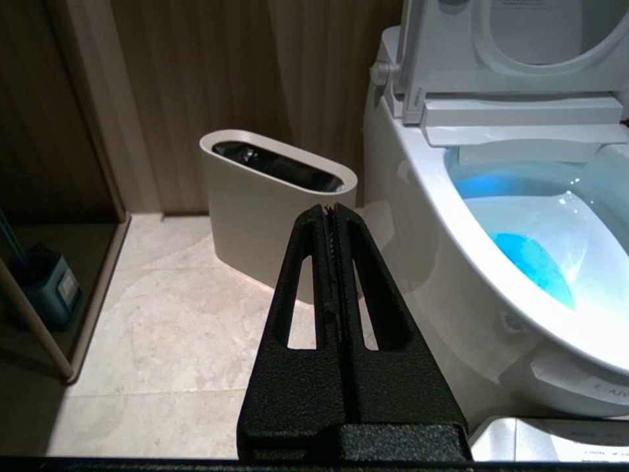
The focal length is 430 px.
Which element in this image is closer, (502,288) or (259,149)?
(502,288)

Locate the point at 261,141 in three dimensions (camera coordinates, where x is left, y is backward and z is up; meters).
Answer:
(0.113, -0.896, 0.199)

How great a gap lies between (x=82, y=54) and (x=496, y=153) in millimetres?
795

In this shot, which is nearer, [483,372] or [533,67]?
[483,372]

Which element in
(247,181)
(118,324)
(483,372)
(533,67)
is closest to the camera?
(483,372)

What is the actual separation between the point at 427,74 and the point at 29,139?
34.77 inches

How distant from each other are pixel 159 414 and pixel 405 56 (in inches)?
28.86

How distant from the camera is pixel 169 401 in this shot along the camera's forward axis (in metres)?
0.77

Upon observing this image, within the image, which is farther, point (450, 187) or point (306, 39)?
point (306, 39)

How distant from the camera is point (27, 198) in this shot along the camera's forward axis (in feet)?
3.50

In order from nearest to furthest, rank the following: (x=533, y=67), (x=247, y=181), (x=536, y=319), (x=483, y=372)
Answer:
(x=536, y=319), (x=483, y=372), (x=533, y=67), (x=247, y=181)

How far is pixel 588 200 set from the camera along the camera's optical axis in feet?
2.42

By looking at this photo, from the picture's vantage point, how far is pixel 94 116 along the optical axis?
922mm

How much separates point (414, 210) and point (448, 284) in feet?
0.41

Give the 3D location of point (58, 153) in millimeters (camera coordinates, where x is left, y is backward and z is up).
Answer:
(611, -980, 196)

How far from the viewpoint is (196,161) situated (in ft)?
3.40

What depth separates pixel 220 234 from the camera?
960 mm

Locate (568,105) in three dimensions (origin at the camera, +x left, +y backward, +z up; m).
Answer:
(-0.394, -0.687, 0.203)

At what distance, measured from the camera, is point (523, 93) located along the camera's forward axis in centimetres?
68.0

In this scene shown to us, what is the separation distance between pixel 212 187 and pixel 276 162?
143 millimetres

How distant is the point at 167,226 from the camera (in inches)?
43.87

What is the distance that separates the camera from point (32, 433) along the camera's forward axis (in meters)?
0.72

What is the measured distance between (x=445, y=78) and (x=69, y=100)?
763 mm
